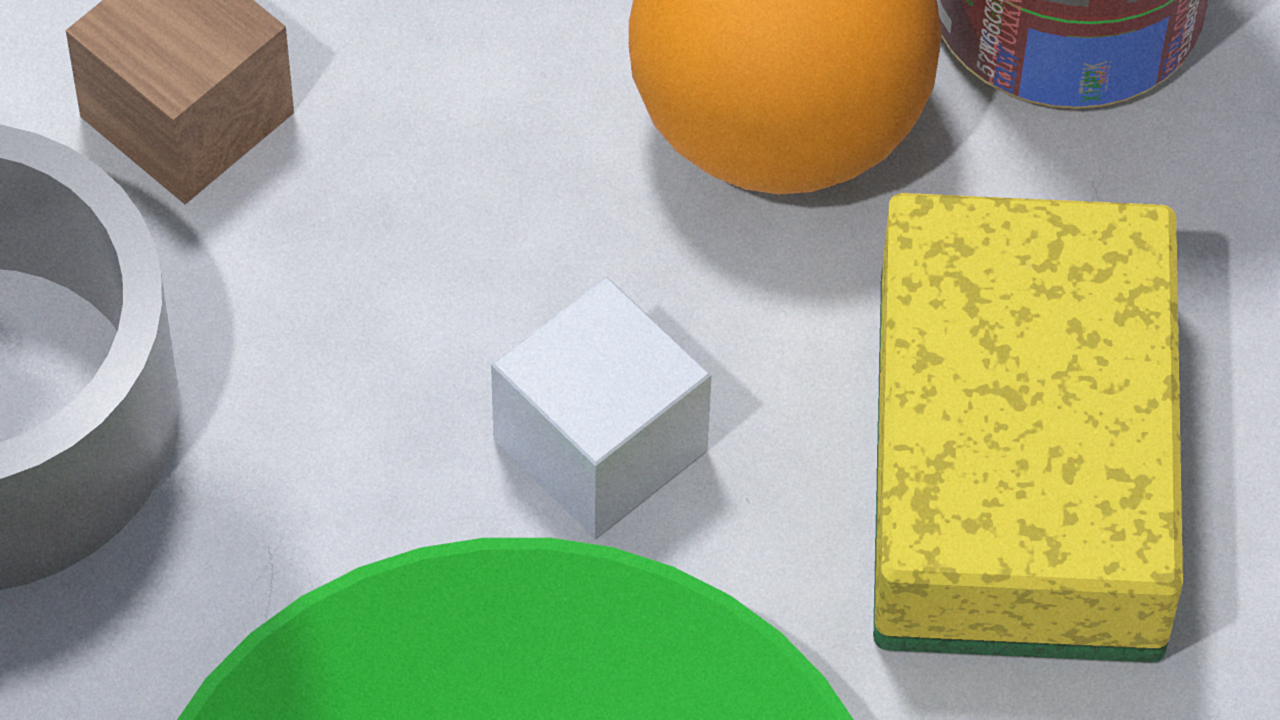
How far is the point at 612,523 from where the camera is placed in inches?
39.24

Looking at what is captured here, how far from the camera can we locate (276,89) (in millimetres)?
1039

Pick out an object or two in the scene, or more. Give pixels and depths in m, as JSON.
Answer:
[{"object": "block", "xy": [181, 83], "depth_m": 1.014}, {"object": "sponge", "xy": [1028, 429], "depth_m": 0.972}]

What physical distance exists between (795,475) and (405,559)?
3.74 inches

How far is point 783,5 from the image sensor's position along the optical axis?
3.255 feet

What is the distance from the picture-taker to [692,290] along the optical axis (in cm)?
102.9

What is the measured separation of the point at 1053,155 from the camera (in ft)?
3.44

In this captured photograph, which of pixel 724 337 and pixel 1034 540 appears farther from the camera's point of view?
pixel 724 337

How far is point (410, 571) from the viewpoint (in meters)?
0.97

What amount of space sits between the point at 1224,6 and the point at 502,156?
0.18 m

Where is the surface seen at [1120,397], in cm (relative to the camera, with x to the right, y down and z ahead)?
(10.4, 0.8, 97.6)

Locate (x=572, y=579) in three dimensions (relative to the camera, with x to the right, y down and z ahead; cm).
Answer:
(-1.5, 4.7, 96.8)

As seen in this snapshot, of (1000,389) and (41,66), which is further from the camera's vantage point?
(41,66)

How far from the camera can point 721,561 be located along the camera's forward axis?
3.260 feet

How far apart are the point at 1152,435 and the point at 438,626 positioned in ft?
0.52

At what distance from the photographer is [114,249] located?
3.210 ft

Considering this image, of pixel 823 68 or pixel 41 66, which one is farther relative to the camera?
pixel 41 66

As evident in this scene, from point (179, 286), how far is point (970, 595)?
201mm
